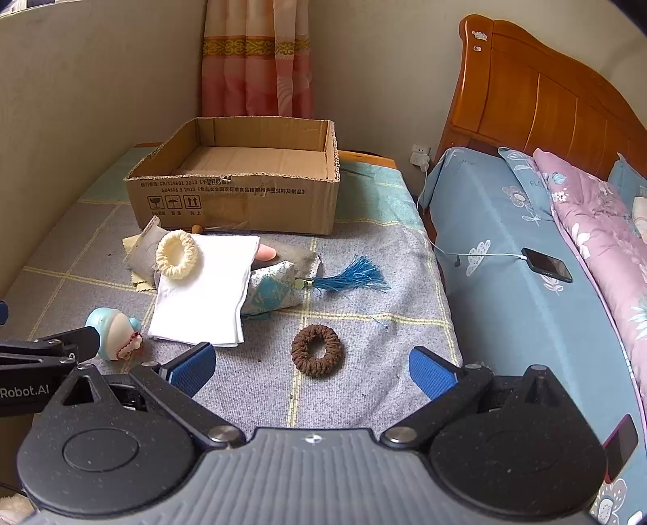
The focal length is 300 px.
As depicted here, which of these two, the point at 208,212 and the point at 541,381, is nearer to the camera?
the point at 541,381

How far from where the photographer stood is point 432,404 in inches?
2.89

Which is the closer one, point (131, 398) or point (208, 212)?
point (131, 398)

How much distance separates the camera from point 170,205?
31.6cm

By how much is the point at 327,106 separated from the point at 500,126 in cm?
73.3

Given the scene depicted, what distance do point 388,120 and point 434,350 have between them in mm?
1206

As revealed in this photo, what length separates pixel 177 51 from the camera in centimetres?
56.6

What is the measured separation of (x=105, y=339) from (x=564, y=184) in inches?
45.00

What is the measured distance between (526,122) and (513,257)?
0.79m

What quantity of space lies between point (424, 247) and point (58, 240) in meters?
0.51

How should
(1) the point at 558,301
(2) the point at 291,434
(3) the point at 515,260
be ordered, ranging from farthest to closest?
(3) the point at 515,260 → (1) the point at 558,301 → (2) the point at 291,434

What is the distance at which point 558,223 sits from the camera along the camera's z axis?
69.3 cm

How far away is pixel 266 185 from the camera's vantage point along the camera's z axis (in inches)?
11.92

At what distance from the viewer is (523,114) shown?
87.7 centimetres

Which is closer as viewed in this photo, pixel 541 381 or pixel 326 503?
pixel 326 503

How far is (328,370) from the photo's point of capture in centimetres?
23.4

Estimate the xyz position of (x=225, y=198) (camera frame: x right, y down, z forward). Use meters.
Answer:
(-0.097, -0.086, 0.313)

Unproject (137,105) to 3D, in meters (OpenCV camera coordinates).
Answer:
(-0.390, -0.379, 0.502)

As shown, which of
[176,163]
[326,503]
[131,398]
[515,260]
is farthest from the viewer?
[515,260]

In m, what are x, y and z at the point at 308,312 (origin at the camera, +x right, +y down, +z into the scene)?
(-0.005, 0.034, 0.285)

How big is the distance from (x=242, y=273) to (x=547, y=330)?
552 millimetres

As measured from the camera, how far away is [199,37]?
64.1 cm

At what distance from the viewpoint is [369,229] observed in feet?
1.23
